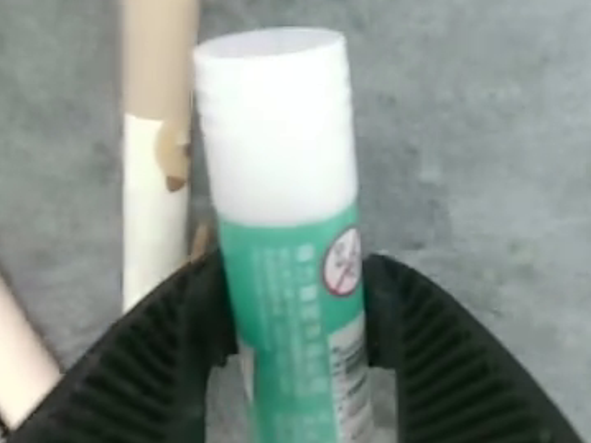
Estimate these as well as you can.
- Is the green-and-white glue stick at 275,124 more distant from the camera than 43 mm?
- yes
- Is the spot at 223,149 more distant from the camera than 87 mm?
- yes
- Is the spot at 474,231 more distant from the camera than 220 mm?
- no
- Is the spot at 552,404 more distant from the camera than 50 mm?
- yes
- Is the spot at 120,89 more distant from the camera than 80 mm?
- yes
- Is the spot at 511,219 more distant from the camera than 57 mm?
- yes
